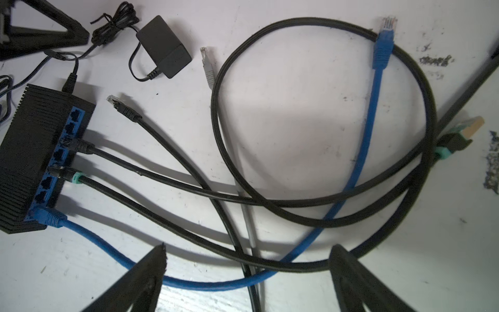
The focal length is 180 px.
In the frame, is the loose black plug near [114, 102] left or right of the gripper jaws? Return JSON. Answer: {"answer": "left"}
Would the black power adapter near [164, 45] have to shift to the right or to the left to be centred horizontally in the shot? Return JSON. Answer: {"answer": "right"}
If you start at the black power adapter near [164, 45] and move toward the loose black plug near [114, 102] in the picture, do you go down or up? Return JSON. Answer: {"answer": "down"}
